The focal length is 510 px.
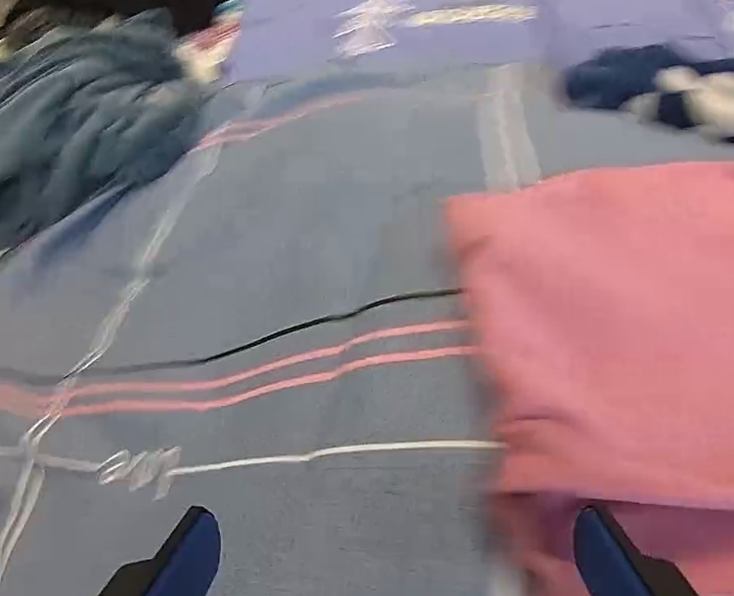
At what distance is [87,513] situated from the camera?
221 mm

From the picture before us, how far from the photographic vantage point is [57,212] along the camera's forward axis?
0.539 m

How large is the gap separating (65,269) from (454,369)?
45.7cm

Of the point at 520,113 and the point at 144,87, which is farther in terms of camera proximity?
the point at 144,87

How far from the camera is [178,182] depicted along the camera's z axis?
0.506m

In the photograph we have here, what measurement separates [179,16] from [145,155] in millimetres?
420

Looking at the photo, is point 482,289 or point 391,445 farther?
point 482,289

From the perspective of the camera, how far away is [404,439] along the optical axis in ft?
0.516

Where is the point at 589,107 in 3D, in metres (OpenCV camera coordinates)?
(0.196, -0.181, 0.408)

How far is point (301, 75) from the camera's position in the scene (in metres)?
0.559

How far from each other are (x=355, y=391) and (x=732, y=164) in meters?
0.247

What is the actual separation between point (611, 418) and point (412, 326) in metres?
0.087

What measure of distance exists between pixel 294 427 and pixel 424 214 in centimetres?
12.9

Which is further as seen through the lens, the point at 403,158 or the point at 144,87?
the point at 144,87

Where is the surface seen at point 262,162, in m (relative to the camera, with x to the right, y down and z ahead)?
(-0.091, -0.120, 0.429)

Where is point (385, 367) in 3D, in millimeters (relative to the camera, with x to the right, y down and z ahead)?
(7, 26, 186)

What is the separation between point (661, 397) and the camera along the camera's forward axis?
13.4cm

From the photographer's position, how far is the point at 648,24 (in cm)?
55.4

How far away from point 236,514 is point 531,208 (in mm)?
175

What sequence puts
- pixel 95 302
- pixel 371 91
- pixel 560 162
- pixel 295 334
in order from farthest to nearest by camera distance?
pixel 371 91, pixel 95 302, pixel 560 162, pixel 295 334

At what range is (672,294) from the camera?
164 mm

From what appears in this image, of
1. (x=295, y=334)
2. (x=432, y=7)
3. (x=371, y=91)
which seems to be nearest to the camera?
(x=295, y=334)

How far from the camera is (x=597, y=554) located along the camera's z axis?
0.280ft
